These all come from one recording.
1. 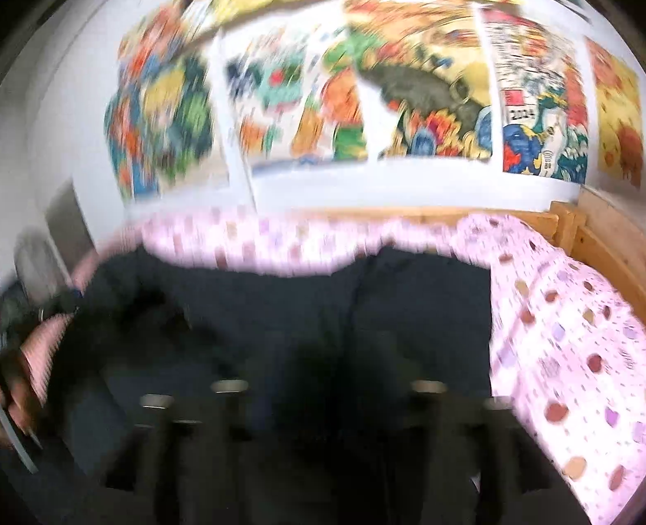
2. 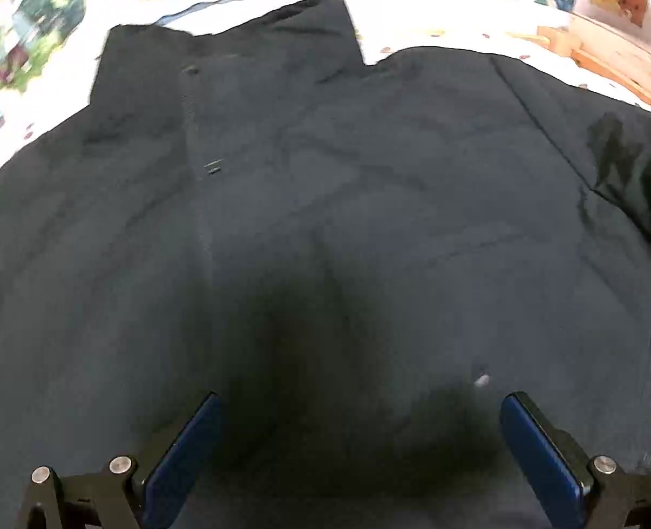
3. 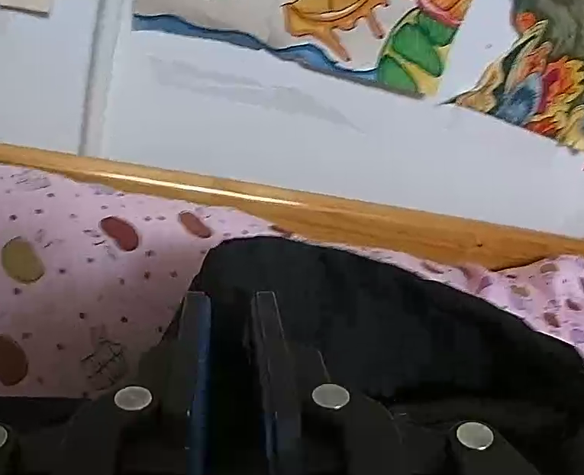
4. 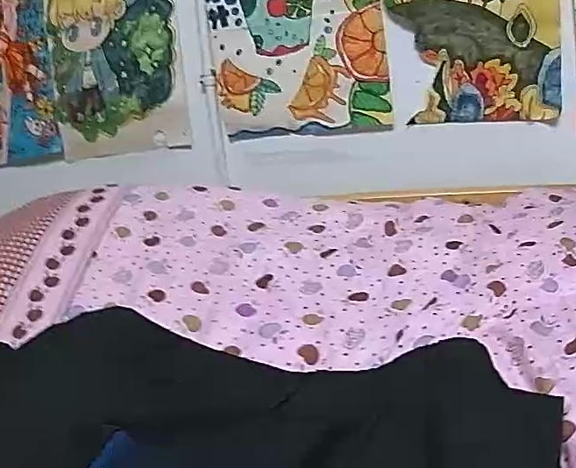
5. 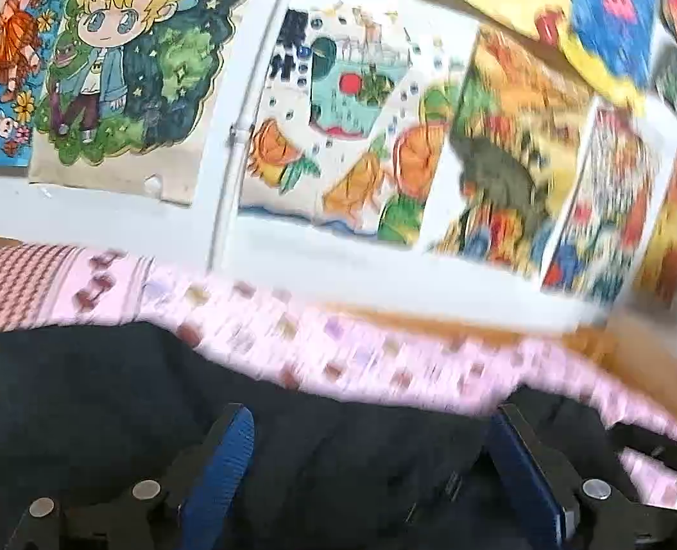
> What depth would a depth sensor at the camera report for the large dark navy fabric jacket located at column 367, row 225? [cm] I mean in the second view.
About 16.5 centimeters.
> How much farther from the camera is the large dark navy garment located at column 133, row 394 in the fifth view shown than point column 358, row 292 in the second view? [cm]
3.5 centimeters.
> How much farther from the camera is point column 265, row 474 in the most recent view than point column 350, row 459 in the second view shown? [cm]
7.6 centimeters.
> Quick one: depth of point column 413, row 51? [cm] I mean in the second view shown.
About 23.7 centimeters.
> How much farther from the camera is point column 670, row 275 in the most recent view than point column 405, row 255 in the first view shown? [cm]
49.9 centimeters.
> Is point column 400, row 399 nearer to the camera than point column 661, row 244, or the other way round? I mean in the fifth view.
Point column 400, row 399.
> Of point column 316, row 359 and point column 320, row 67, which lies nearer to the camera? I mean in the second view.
Point column 316, row 359.
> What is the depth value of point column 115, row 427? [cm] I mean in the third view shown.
About 6.8 centimeters.
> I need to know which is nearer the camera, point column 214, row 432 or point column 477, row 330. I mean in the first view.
Point column 214, row 432.
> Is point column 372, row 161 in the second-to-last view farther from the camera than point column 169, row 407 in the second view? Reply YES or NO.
YES.
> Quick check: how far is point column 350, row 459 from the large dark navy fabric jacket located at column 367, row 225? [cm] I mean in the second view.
About 10.8 centimeters.
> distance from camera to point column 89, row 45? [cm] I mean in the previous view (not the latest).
About 82.4 centimeters.
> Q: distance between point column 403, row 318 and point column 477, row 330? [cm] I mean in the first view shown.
About 6.2 centimeters.
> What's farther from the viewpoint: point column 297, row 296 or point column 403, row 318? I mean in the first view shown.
Point column 297, row 296.
